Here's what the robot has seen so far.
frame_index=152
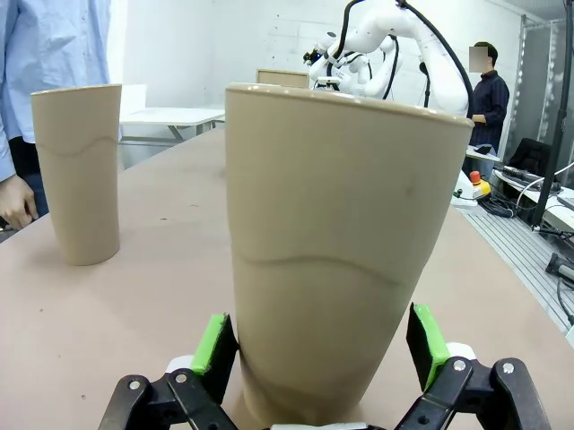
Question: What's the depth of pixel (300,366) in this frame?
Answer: Around 4.6in.

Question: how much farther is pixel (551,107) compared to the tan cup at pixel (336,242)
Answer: Around 107.1in, I think.

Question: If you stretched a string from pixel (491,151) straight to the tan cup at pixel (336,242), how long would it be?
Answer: Looks like 109.4in.

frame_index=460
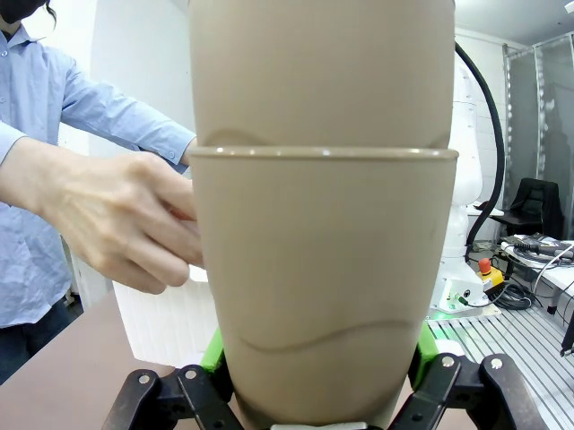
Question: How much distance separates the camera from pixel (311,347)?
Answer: Around 3.1in.

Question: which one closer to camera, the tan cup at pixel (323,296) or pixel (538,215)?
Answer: The tan cup at pixel (323,296) is closest.

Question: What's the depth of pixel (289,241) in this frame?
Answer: Somewhere near 2.7in.

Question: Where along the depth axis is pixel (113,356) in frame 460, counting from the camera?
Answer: About 15.4in.

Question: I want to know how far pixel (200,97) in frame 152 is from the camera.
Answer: 122.2in.

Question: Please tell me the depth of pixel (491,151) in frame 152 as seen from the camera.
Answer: The camera is 88.9in from pixel (491,151) in frame 152.

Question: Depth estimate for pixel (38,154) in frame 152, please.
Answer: It's 8.7in away.

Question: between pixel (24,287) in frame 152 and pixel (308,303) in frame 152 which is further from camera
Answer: Pixel (24,287) in frame 152, I'd say.

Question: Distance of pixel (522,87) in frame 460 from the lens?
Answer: Somewhere near 124.4in.

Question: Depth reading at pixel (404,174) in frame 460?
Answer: Around 2.5in.

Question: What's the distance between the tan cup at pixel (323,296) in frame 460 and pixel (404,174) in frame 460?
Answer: Roughly 1.3in in a straight line.

